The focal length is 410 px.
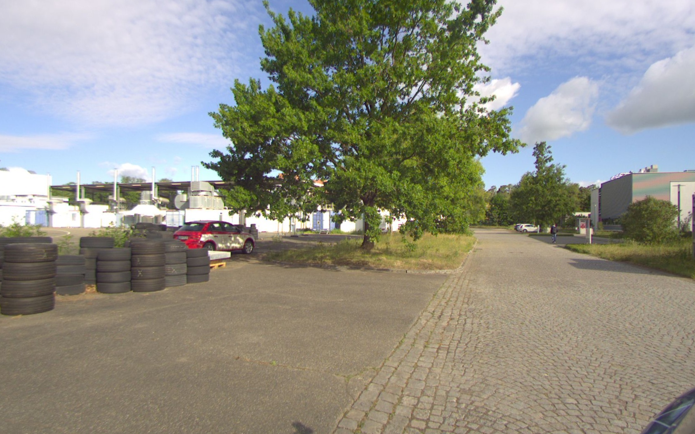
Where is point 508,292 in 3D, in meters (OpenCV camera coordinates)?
(3.55, 1.60, 9.14)

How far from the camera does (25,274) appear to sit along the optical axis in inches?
235

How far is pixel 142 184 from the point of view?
216ft

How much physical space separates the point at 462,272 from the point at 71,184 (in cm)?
7420

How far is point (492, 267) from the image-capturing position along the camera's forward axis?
569 inches

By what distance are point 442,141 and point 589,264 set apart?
7637 millimetres

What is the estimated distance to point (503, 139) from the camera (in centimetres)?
1364

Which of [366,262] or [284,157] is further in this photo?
[366,262]

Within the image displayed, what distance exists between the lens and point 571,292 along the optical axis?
9.21m

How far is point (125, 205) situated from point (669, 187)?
8344cm

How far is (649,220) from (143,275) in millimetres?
29111

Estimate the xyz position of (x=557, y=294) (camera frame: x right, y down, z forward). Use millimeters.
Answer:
(4434, 1584, 8788)

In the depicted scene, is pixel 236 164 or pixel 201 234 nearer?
pixel 236 164

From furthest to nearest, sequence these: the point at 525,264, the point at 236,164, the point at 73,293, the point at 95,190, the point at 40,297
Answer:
the point at 95,190
the point at 525,264
the point at 236,164
the point at 73,293
the point at 40,297

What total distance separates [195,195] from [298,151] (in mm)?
48459

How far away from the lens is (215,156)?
14190mm

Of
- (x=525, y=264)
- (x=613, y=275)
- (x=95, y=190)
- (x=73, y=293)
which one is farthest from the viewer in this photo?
(x=95, y=190)

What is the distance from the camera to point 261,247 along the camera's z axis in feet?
71.0

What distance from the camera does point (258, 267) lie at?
1306cm

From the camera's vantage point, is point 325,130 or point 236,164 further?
point 236,164

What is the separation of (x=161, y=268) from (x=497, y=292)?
7.39 m

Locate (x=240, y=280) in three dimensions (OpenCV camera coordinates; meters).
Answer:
(-2.63, 1.50, 9.99)

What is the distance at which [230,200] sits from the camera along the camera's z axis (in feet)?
42.2
